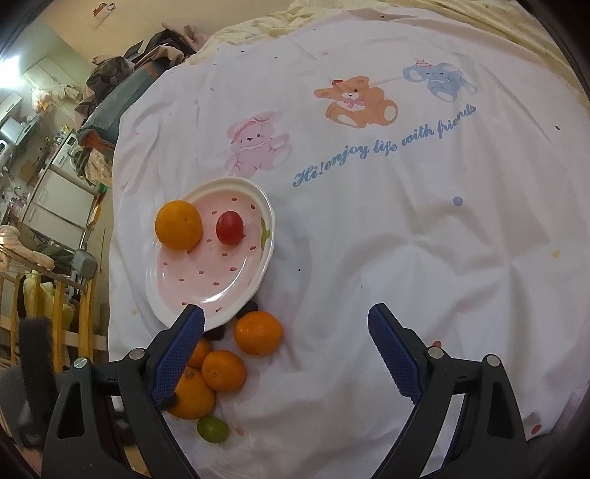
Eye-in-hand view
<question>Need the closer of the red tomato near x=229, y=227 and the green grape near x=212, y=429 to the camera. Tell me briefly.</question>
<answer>Pretty sure it's the green grape.</answer>
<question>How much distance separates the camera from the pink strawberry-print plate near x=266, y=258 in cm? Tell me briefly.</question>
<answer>21.2 cm, roughly.</answer>
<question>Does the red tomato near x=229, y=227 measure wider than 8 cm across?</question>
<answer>No</answer>
